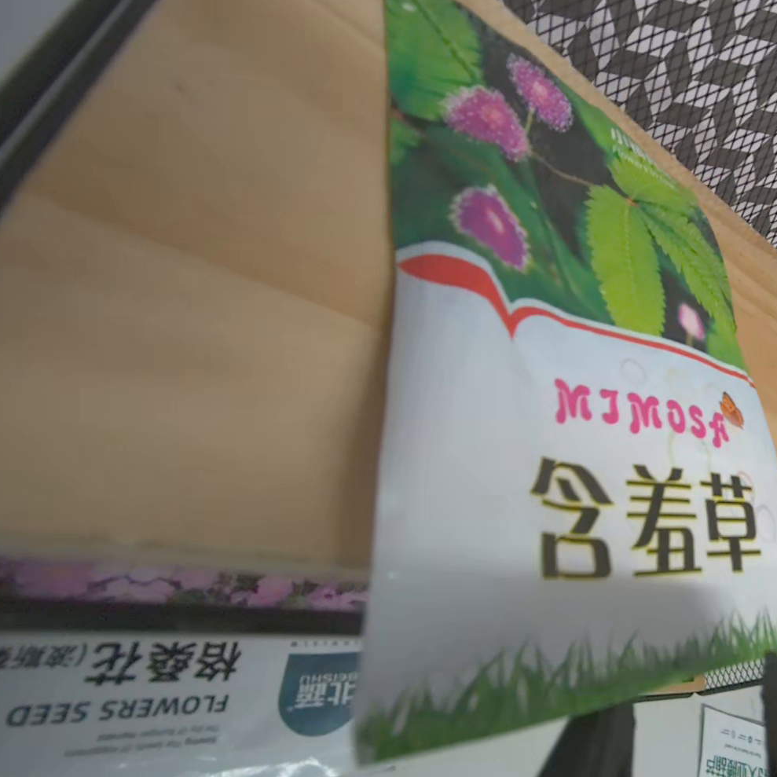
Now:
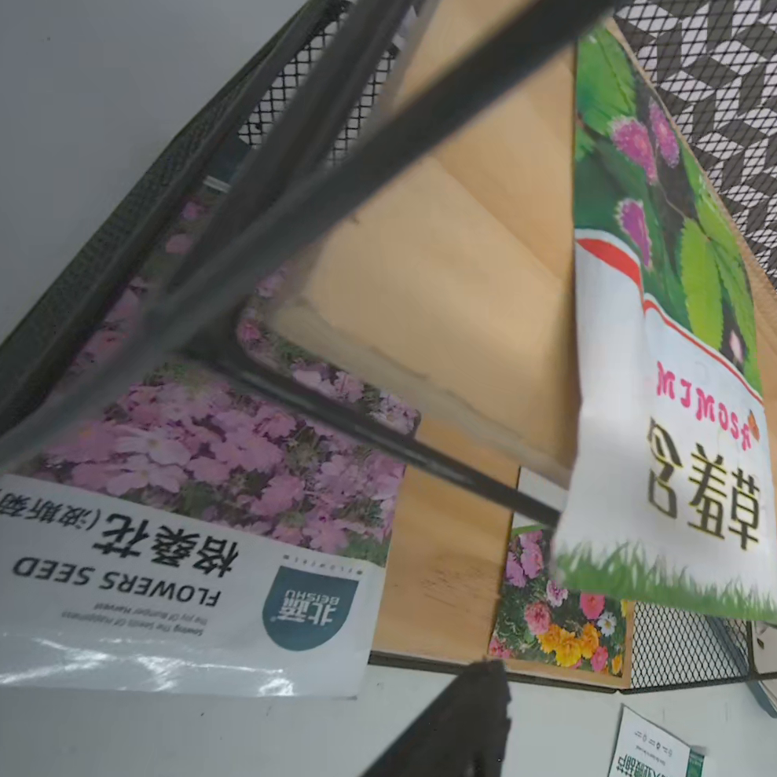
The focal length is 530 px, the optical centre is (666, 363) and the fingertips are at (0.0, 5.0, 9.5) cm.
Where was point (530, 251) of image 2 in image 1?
[312, 301]
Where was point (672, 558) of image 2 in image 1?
[605, 634]
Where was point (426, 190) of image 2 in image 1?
[98, 270]
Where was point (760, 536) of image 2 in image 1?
[762, 545]
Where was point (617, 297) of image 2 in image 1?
[450, 322]
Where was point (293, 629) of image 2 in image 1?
[313, 714]
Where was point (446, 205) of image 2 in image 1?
[143, 283]
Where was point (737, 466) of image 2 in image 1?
[709, 471]
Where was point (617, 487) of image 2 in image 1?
[468, 585]
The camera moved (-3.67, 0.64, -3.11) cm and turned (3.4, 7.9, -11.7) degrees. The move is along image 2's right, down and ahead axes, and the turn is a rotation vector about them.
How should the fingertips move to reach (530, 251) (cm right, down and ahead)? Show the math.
Same point in image 1: (312, 301)
Lens distortion: small
Corrected for the turn = (312, 301) rotated by (-3.4, -7.9, 11.7) degrees = (219, 242)
Disparity in x = 219 - 530 = -311 px
Pixels from centre = 219 - 666 = -447 px
Depth = (focal length * move right - pixels from centre * move ahead) / disparity = (530 * (-3.67) - (-447) * (-3.11)) / (-311) = (-1945.1 - 1390.17) / (-311) = -3335.27 / (-311) = 10.7 cm
Right of the camera ≈ -2.8 cm
Down from the camera ≈ -2.1 cm
Offset = (right, down, depth) - fingertips = (-2.8, -2.1, 10.7) - (0.0, 5.0, 9.5) = (-2.8, -7.1, 1.2) cm
If I closed now, would that point be between the fingertips? no
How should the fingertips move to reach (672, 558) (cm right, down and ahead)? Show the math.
Same point in image 1: (605, 634)
Lens distortion: small
Corrected for the turn = (605, 634) rotated by (-3.4, -7.9, 11.7) degrees = (465, 658)
Disparity in x = 465 - 672 = -207 px
Pixels from centre = 465 - 666 = -201 px
Depth = (focal length * move right - pixels from centre * move ahead) / disparity = (530 * (-3.67) - (-201) * (-3.11)) / (-207) = (-1945.1 - 625.11) / (-207) = -2570.21 / (-207) = 12.4 cm
Right of the camera ≈ 0.1 cm
Down from the camera ≈ 4.3 cm
Offset = (right, down, depth) - fingertips = (0.1, 4.3, 12.4) - (0.0, 5.0, 9.5) = (0.1, -0.7, 2.9) cm
If I closed now, would that point be between the fingertips? no
